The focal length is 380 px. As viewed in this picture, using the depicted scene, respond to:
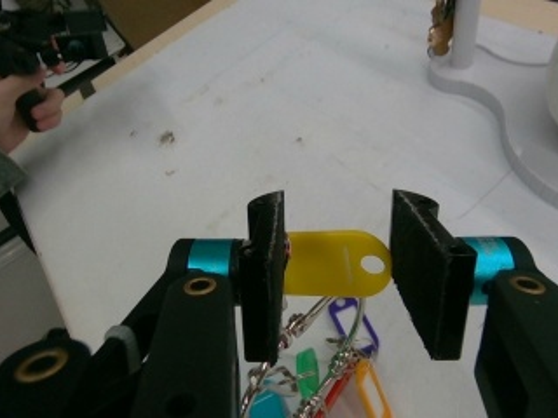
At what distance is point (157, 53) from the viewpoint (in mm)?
547

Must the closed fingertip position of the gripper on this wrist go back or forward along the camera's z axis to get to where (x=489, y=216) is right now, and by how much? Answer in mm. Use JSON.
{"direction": "forward", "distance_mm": 158}

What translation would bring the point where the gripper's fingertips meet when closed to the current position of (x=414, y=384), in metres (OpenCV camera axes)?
(0.067, 0.100, 0.114)

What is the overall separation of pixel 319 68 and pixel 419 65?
10.7cm

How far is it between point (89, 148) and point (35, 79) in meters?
0.106

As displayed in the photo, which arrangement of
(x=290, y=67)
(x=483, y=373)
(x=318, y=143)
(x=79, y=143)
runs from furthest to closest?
1. (x=79, y=143)
2. (x=290, y=67)
3. (x=318, y=143)
4. (x=483, y=373)

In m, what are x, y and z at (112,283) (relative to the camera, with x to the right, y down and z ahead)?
(-0.143, 0.064, 0.335)

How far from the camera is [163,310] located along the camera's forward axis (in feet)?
0.207

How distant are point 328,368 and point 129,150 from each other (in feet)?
1.063

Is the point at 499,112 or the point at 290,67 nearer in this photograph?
the point at 499,112

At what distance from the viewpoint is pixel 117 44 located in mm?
1864

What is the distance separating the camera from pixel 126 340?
6.6 centimetres

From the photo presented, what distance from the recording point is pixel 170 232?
0.348 metres

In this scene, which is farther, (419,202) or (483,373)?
(419,202)

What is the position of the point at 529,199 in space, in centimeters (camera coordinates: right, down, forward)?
(18.4, -0.7, 26.8)

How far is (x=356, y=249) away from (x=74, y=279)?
1.044 feet

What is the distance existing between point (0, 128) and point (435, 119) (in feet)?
1.388

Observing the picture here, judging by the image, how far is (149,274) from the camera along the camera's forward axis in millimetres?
328

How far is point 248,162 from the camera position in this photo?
1.213 ft

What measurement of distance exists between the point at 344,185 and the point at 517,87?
16.9 cm

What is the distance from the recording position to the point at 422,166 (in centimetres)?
31.1

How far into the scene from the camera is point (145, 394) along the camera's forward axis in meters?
0.048

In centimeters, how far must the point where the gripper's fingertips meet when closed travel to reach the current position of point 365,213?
19.7

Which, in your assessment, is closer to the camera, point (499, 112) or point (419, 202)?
point (419, 202)

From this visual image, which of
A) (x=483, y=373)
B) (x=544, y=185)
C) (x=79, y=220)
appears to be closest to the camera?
(x=483, y=373)

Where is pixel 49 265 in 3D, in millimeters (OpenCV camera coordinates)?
(-216, 54, 369)

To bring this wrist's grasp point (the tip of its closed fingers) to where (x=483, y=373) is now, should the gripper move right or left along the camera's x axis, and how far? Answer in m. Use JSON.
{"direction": "right", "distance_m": 0.024}
